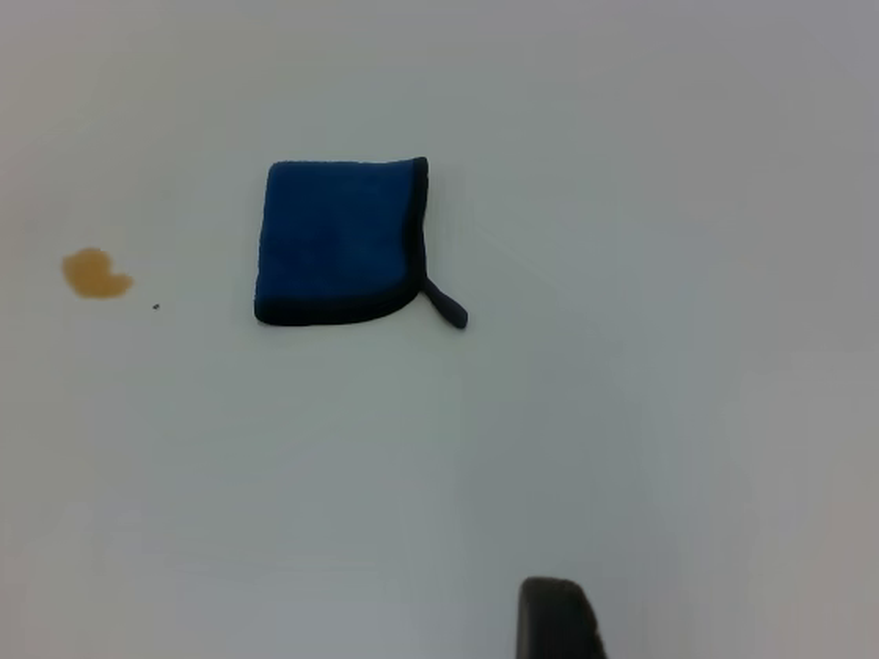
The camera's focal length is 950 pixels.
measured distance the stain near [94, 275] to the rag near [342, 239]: 163 mm
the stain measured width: 33 mm
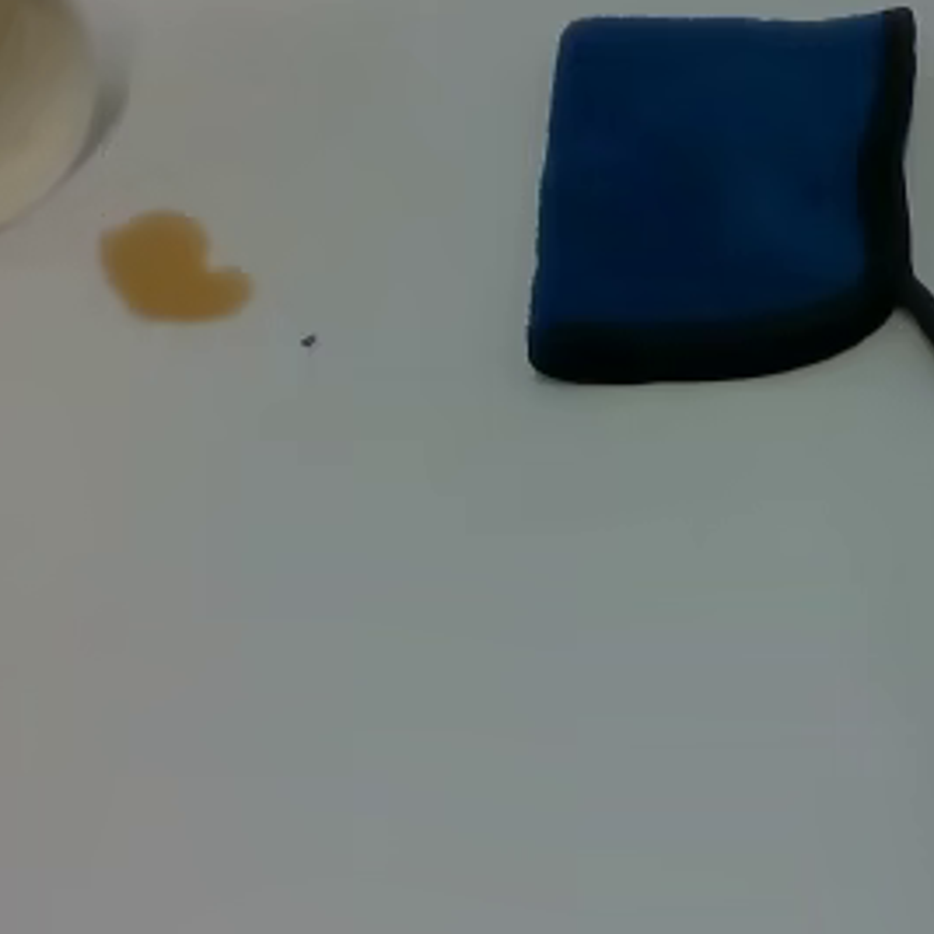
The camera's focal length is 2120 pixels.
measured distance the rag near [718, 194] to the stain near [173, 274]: 160 mm
